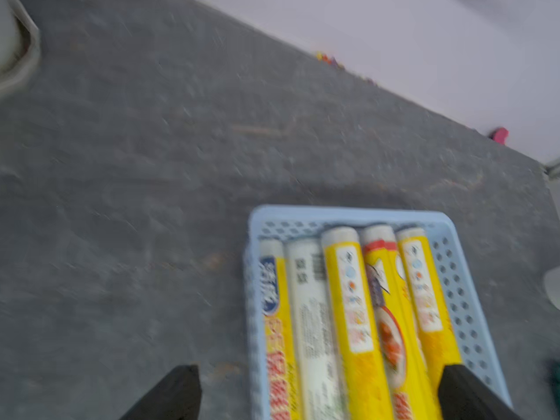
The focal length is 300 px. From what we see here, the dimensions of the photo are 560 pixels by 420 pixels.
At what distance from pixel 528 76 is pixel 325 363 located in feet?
2.042

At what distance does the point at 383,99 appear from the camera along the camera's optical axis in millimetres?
532

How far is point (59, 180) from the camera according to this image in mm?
311

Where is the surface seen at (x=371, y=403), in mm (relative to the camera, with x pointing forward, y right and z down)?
(247, 80, 156)

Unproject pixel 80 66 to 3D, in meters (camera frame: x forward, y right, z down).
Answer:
(0.366, -0.223, -0.153)

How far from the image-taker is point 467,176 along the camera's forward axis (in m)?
0.530

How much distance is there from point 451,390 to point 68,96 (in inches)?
16.38

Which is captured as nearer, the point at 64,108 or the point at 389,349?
the point at 389,349

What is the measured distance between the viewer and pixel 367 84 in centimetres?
53.3

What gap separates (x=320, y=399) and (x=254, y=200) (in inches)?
8.29

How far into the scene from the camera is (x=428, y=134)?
1.763ft

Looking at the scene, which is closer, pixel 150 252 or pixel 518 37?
pixel 150 252

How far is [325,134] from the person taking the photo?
45.0cm

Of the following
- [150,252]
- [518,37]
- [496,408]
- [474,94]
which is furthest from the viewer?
[474,94]

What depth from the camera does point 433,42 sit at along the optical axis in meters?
0.491

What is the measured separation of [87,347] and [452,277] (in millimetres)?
378

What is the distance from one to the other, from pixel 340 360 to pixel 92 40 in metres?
0.441

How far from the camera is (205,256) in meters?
0.324

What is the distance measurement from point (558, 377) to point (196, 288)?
0.534 metres

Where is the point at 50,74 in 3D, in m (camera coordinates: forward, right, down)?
(0.351, -0.245, -0.137)

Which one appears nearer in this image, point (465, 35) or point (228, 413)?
point (228, 413)

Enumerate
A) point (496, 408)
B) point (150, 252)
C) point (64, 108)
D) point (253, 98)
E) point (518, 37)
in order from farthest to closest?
point (518, 37)
point (253, 98)
point (64, 108)
point (150, 252)
point (496, 408)

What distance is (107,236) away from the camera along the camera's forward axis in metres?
0.305
